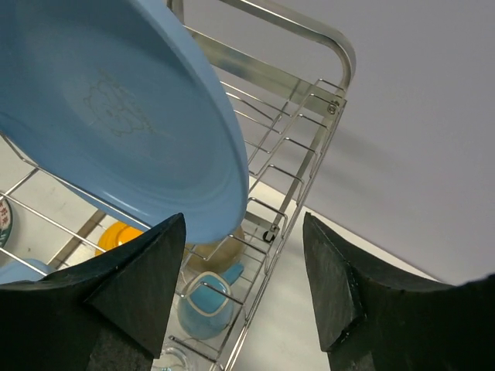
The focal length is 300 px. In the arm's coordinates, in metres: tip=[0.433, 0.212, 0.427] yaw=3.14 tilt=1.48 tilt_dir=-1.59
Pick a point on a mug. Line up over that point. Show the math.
Mug: pixel (205, 311)
Going straight down, the gripper lands at: (211, 326)
Offset right in the picture ≈ -0.010 m
Offset up in the picture ≈ 0.012 m
Picture right, in the arm's axes = (cos(yaw), sin(yaw)) = (cos(3.14), sin(3.14)) = (-1.000, 0.002)
Picture up, in the arm's axes = (-sin(yaw), cos(yaw)) = (-0.002, -1.000)
Move = offset right × picture right + offset up × picture up = -0.010 × (-1.000, 0.002) + 0.012 × (-0.002, -1.000) = (0.010, -0.012) m
Target = tip + move = (0.433, 0.212) + (0.010, -0.012) = (0.443, 0.200) m
Length of the move = √(0.010² + (-0.012)²) = 0.016 m
Lined up to begin with (within 0.02 m)? 0.016 < 0.02, so yes
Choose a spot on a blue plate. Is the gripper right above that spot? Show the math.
Blue plate: pixel (114, 100)
Going straight down, the gripper lands at: (211, 326)
Offset right in the picture ≈ -0.076 m
Offset up in the picture ≈ 0.066 m
Picture right, in the arm's axes = (cos(yaw), sin(yaw)) = (cos(3.14), sin(3.14)) = (-1.000, 0.002)
Picture up, in the arm's axes = (-sin(yaw), cos(yaw)) = (-0.002, -1.000)
Move = offset right × picture right + offset up × picture up = -0.076 × (-1.000, 0.002) + 0.066 × (-0.002, -1.000) = (0.076, -0.066) m
Target = tip + move = (0.433, 0.212) + (0.076, -0.066) = (0.509, 0.146) m
Length of the move = √(0.076² + (-0.066)²) = 0.101 m
Lined up (within 0.02 m)? 0.101 ≥ 0.02, so no
